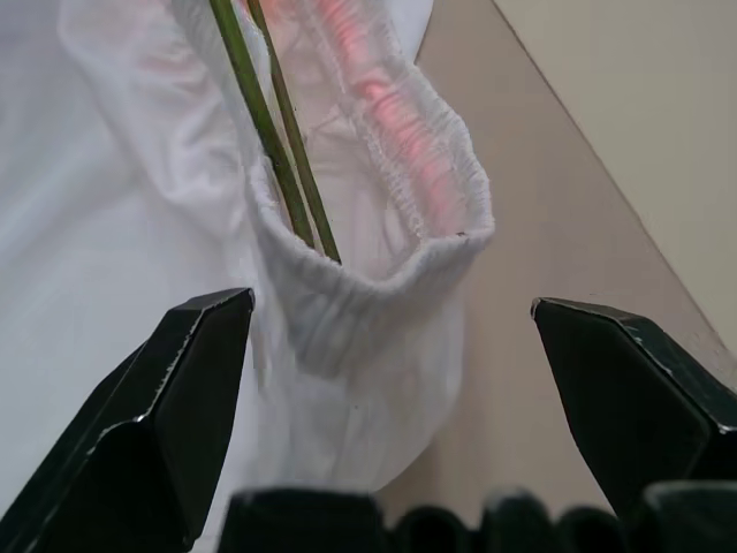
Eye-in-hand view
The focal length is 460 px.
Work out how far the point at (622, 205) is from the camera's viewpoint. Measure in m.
about 0.280 metres
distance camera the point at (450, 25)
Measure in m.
about 0.276 metres
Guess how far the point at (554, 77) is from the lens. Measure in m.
about 0.297 metres
